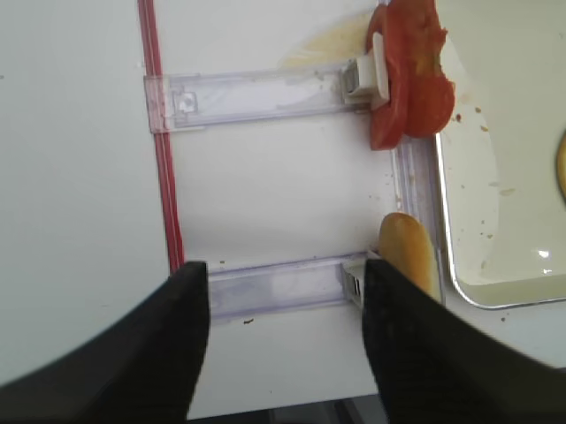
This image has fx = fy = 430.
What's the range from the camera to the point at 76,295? around 29.8cm
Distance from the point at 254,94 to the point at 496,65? around 17.4cm
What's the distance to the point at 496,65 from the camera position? around 31.2cm
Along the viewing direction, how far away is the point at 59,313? around 29.8cm
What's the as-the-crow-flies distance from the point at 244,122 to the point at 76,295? around 16.5cm
